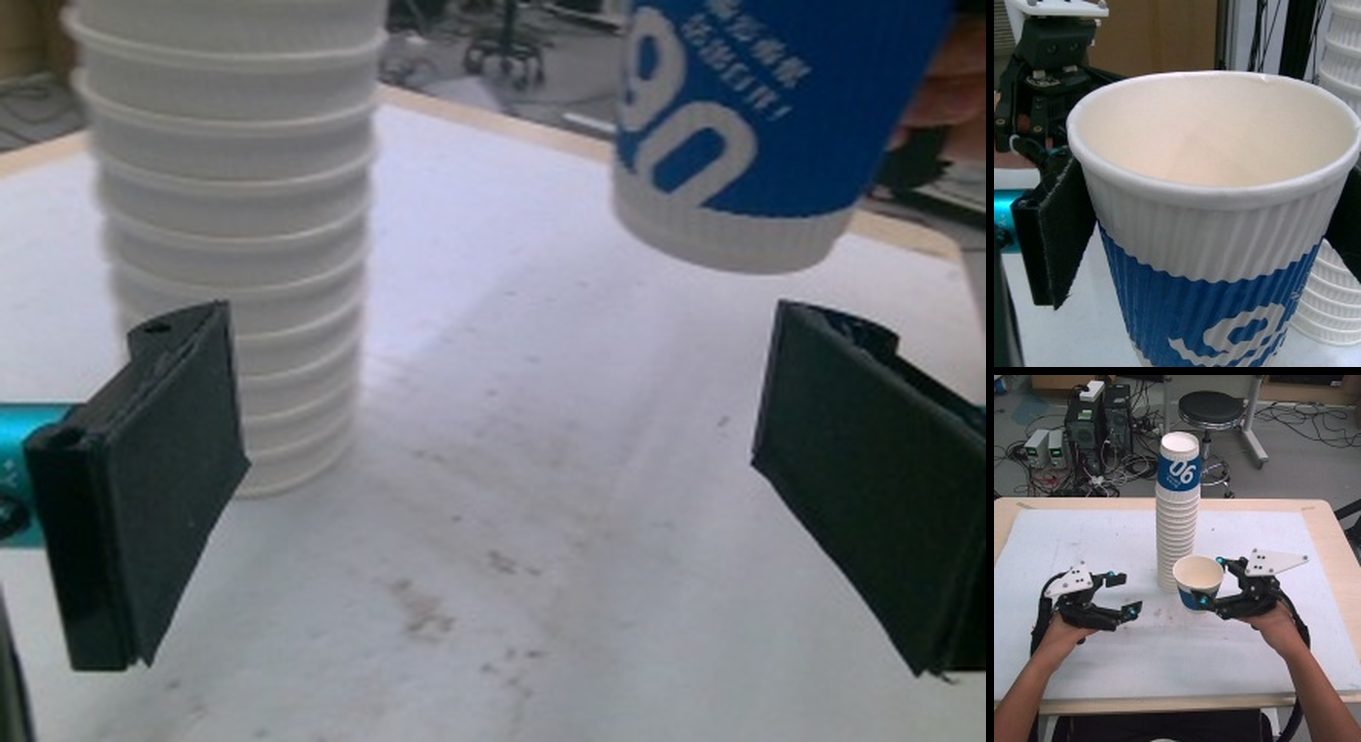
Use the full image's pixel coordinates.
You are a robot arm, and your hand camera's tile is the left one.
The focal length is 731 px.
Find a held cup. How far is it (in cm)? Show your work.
Position in the image: (772, 108)
Endpoints: (622, 84), (903, 108)
Apparent span = sqrt((903 - 622)^2 + (108 - 84)^2) = 282 px
Physical span ≈ 5.8 cm
Distance = focal length * physical span / apparent span = 731 * 5.8 / 282 = 15.0 cm
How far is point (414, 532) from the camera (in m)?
0.227
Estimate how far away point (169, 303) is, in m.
0.197
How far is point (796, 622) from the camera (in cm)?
21.5
